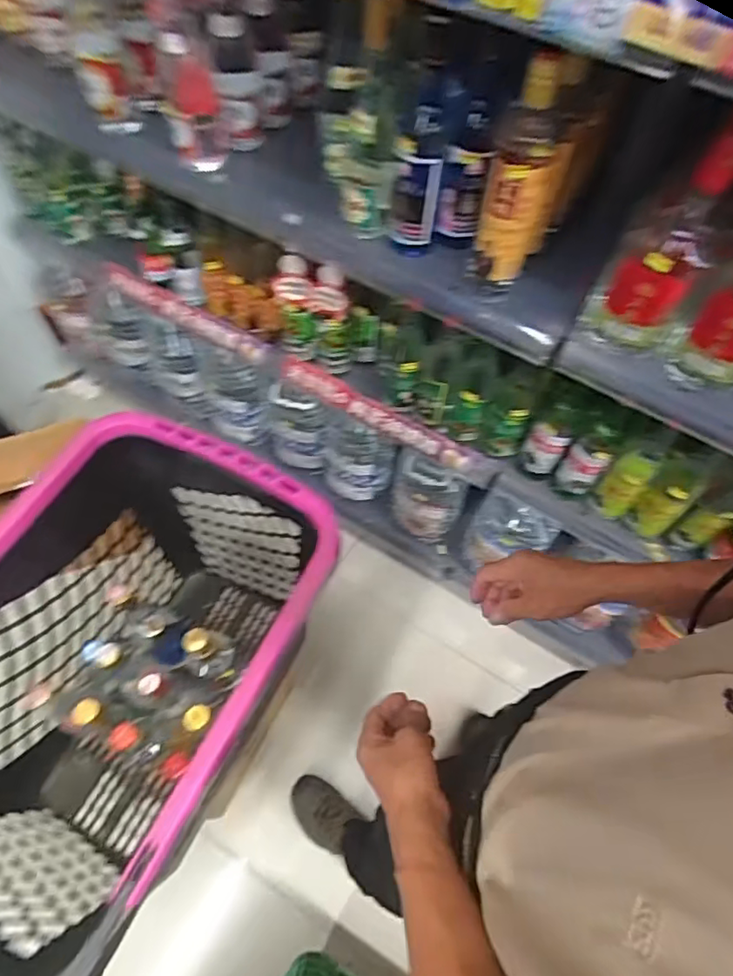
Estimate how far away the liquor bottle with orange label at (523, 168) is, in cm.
63.6
